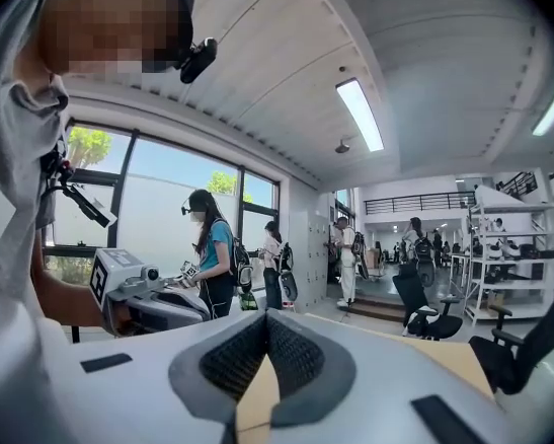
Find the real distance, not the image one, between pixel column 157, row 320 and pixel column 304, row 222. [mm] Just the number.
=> 2576
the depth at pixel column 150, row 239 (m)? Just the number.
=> 1.507
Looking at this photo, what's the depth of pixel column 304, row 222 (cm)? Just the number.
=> 263.6
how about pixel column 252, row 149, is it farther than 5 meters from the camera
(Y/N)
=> N
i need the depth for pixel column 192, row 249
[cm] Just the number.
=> 190.8
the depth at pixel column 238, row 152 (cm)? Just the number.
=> 214.0
